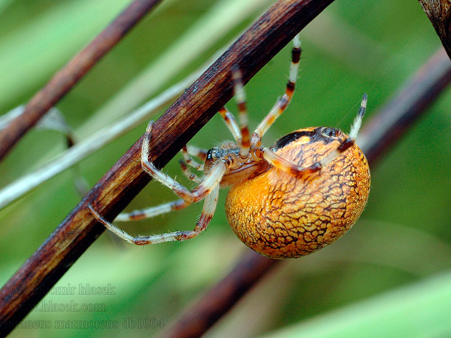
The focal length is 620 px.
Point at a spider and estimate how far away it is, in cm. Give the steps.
Pixel: (269, 182)
Endpoints: (88, 207), (368, 168)
Span in pixels = √((368 - 88)² + (207 - 168)²) = 283 px
Actual span ≈ 2.6 cm
Distance = focal length × actual span / span in pixels = 620 × 2.6 / 283 = 5.7 cm
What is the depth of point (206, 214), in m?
0.066
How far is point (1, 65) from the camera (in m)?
0.079
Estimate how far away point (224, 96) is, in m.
0.045
